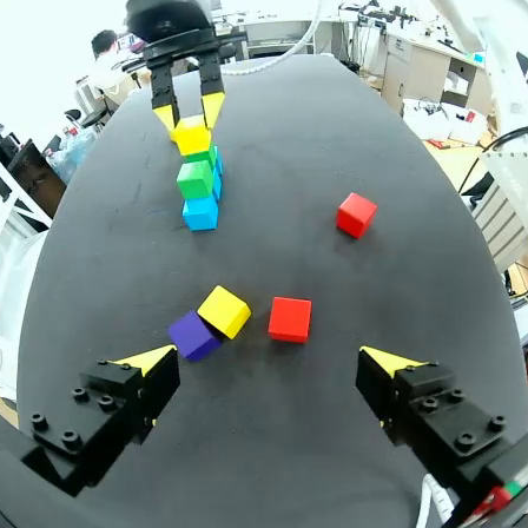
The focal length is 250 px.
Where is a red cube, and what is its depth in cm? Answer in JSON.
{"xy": [290, 318], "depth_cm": 18.8}
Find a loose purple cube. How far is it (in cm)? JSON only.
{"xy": [193, 334], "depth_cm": 18.8}
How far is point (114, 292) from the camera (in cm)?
24.7
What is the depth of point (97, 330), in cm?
22.5
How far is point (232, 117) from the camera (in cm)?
40.0
